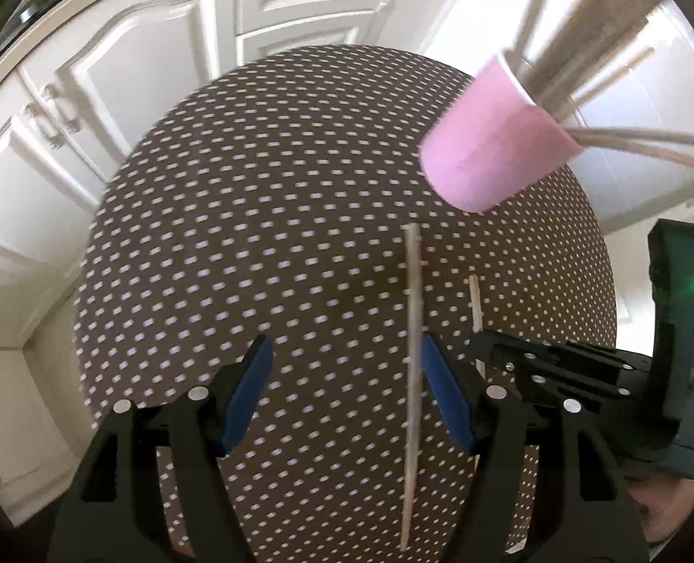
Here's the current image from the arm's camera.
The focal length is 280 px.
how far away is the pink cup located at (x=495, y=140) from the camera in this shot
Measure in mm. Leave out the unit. 128
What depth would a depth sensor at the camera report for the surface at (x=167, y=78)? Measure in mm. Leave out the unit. 358
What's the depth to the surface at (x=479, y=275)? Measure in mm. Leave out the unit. 196
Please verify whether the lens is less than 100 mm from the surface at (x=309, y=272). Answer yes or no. No
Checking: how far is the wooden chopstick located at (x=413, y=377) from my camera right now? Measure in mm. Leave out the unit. 170
